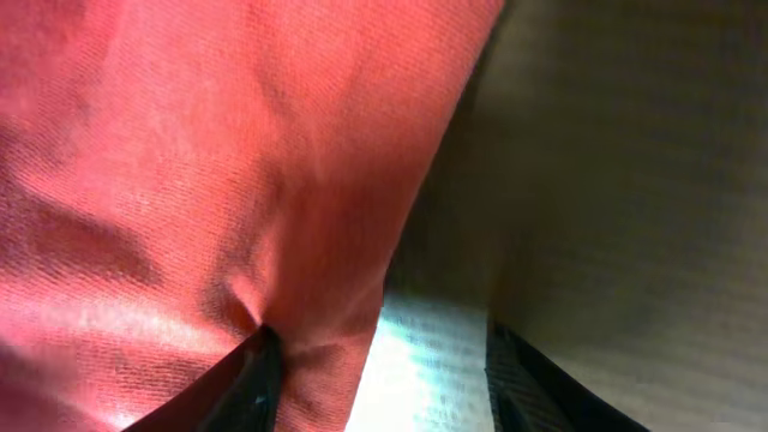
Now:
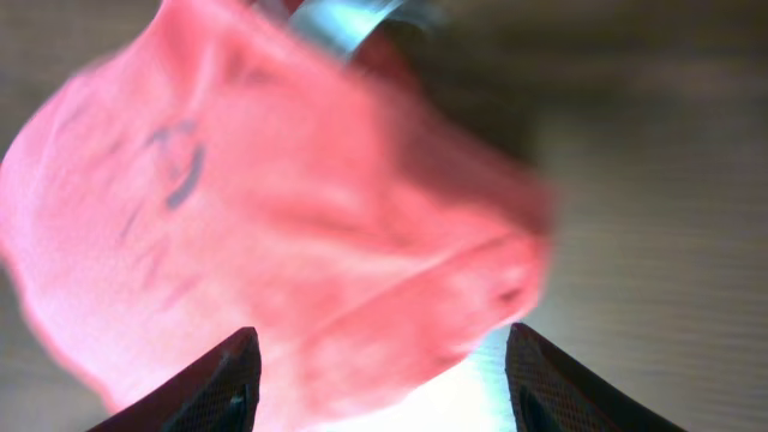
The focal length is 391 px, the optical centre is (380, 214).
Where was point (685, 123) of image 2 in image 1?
out of view
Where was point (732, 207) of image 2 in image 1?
out of view
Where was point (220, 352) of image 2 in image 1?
on the gripper
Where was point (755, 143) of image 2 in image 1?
out of view
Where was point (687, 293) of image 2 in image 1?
out of view
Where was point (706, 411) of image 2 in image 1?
out of view
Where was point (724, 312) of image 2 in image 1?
out of view
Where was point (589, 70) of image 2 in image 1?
out of view
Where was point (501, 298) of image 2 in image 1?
out of view
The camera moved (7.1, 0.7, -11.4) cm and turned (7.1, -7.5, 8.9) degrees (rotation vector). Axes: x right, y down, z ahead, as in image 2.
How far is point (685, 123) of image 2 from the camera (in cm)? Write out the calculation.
In image 1: out of view, so can't triangulate
Estimated depth ~ 15.9 cm
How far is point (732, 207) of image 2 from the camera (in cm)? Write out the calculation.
In image 1: out of view, so can't triangulate
Estimated depth ~ 15.9 cm
